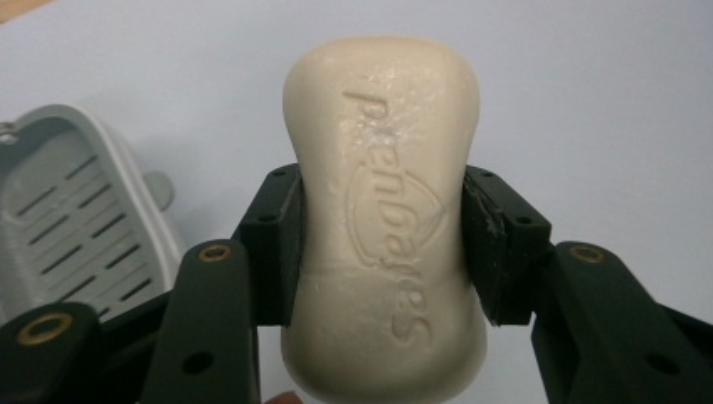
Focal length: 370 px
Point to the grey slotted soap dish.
(68, 219)

